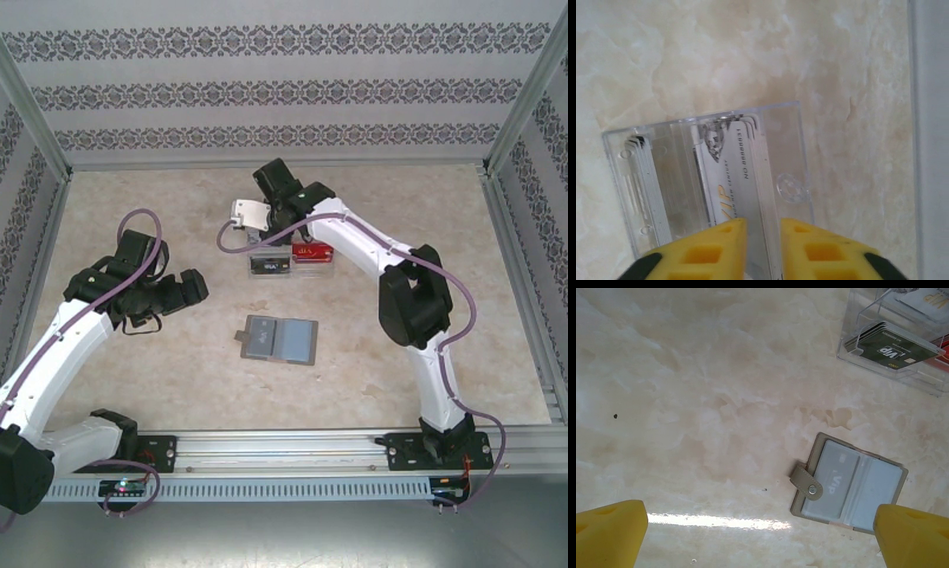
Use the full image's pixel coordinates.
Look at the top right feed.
Q1. wrist camera vertical offset from the gripper axis to the silver VIP card at (731, 175)
A rough figure will do.
A1. Looks like 6 mm up.

Q2. Is the separation between the metal frame rail at (932, 140) and the tool tip below 530 mm? Yes or no?
A2. yes

Q3. Which way, and how far, should the hand shift sideways to be centered on the silver VIP card at (731, 175)? A rough figure will do.
A3. Best guess: 17 mm left.

Q4. Along the approach direction, how far must the gripper still advance to reach the silver VIP card at (731, 175)? A rough figure will do.
A4. I'd say 30 mm.

